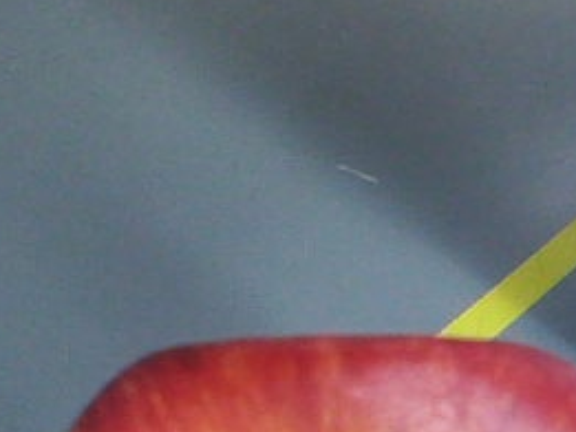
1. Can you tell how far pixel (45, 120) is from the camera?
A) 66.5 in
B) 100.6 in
A
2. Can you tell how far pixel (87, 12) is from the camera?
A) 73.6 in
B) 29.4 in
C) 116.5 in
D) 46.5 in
A
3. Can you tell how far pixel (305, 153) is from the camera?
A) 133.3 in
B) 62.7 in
B
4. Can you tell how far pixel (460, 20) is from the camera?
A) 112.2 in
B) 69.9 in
B
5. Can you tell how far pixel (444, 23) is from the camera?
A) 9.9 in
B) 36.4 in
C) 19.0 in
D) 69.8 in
D
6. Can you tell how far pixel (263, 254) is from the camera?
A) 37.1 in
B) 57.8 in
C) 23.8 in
B
